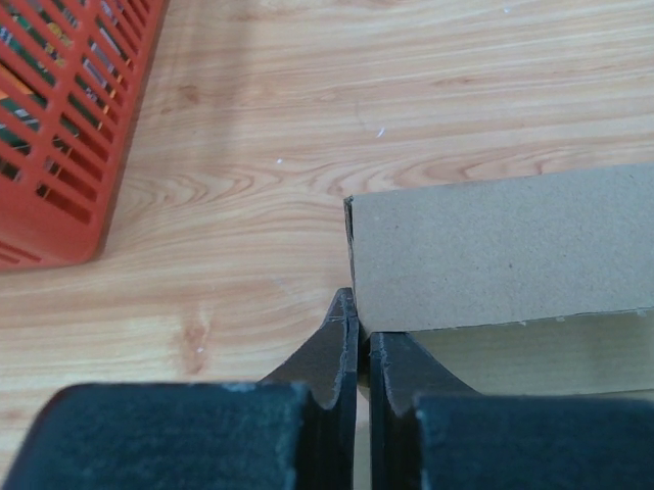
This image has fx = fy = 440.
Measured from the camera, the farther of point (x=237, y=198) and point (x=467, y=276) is point (x=237, y=198).
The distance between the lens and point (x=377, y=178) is 25 centimeters.
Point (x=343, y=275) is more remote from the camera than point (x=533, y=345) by 4 centimeters.
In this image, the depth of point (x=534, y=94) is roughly 25 centimeters.
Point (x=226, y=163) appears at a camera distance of 28 centimeters.
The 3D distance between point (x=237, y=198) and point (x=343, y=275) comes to 9 centimeters.
